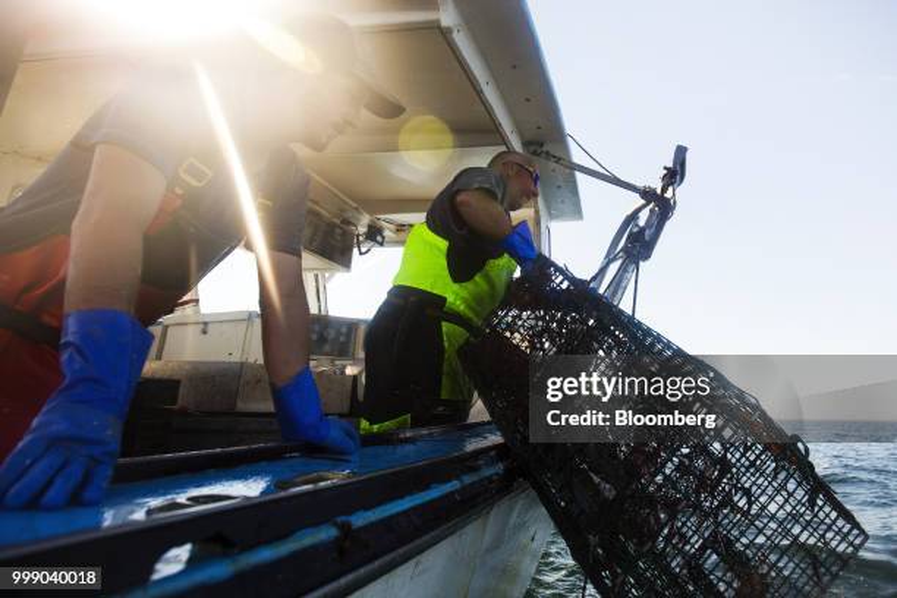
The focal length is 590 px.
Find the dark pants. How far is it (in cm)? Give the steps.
Position in the image: (408, 361)
Endpoints: (402, 286), (412, 424)
Apparent span = sqrt((412 - 402)**2 + (424 - 286)**2) = 138 px
Real span ~ 47.7 cm
Depth = focal length * real span / apparent span = 590 * 47.7 / 138 = 203.9 cm
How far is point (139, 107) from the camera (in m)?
1.109
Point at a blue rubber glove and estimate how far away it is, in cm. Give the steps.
Position in the image: (311, 416)
Endpoints: (280, 387), (352, 453)
Apparent span = sqrt((352 - 280)**2 + (453 - 387)**2) = 98 px
Real span ~ 24.0 cm
Depth = focal length * real span / apparent span = 590 * 24.0 / 98 = 144.5 cm
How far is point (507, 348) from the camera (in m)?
1.613
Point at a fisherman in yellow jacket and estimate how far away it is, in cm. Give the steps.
Position in the image: (447, 295)
Endpoints: (383, 430), (512, 151)
Apparent span = sqrt((512 - 383)**2 + (430 - 151)**2) = 307 px
Real span ~ 105.7 cm
Depth = focal length * real span / apparent span = 590 * 105.7 / 307 = 203.1 cm
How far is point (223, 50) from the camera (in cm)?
131.9
